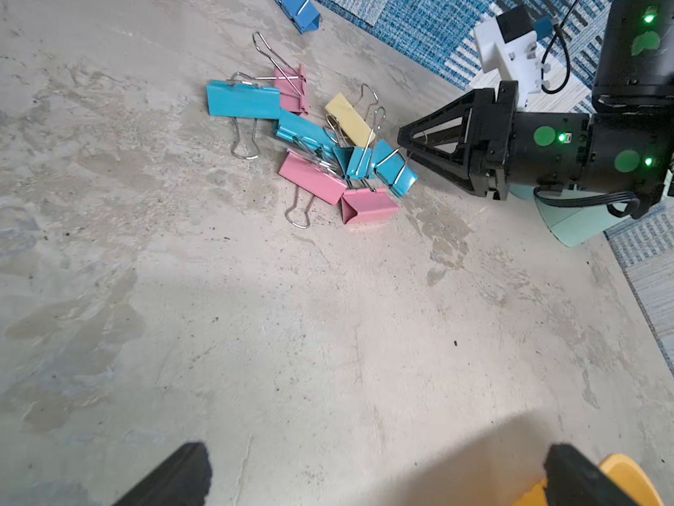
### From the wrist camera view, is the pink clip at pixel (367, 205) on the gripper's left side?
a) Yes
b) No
a

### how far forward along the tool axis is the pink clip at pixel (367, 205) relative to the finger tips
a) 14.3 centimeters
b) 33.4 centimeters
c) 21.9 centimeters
c

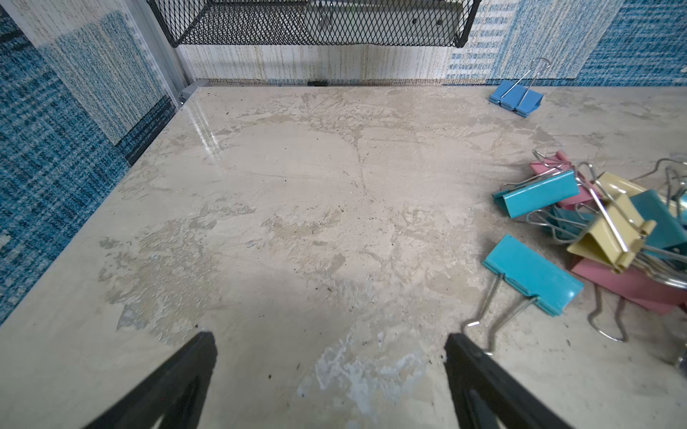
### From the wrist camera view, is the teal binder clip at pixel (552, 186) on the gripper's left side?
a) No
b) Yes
a

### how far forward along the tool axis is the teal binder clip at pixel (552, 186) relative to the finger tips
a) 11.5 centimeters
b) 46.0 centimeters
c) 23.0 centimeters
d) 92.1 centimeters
a

